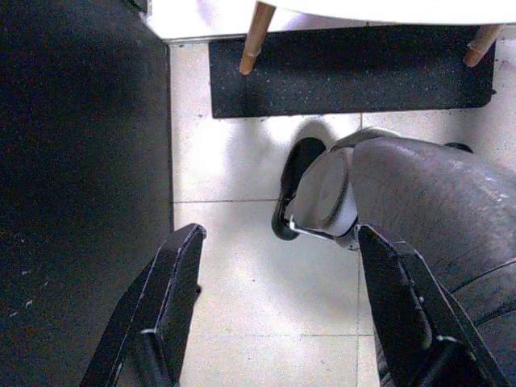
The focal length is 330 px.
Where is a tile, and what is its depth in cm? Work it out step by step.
Position in the image: (268, 285)
Edges: (265, 201), (266, 334)
Size in the image = √((266 − 265)² + (334 − 201)²) = 133 px
True size ≈ 28.1 cm
Depth = focal length × true size ÷ size in the image = 330 × 28.1 ÷ 133 = 69.7 cm
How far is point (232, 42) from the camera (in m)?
0.576
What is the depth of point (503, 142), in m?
0.589
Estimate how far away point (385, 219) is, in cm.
17.3
